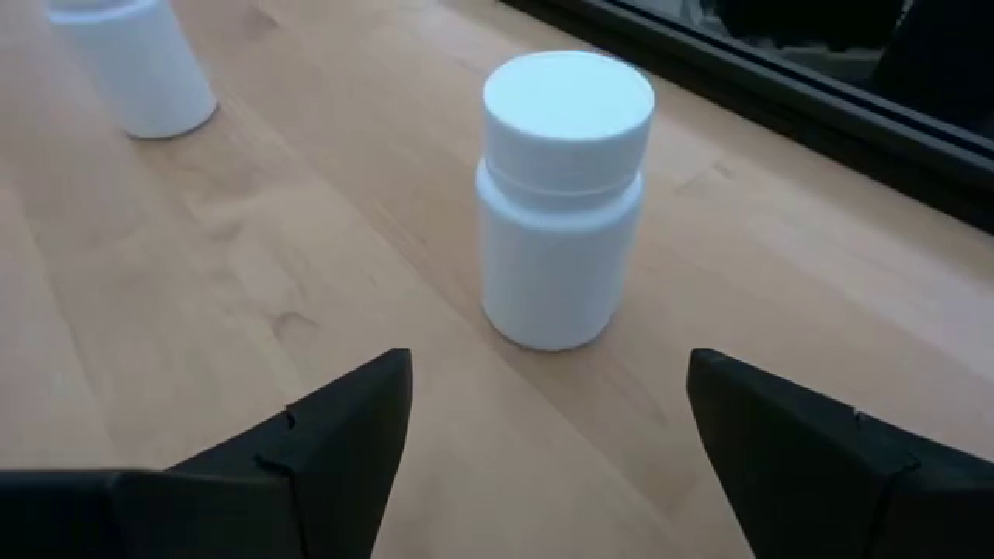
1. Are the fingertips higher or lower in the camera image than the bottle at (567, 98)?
Lower
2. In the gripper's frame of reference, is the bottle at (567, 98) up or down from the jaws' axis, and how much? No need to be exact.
5 cm up
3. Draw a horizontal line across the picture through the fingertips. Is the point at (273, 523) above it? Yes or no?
No
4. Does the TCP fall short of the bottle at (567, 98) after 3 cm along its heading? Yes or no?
No
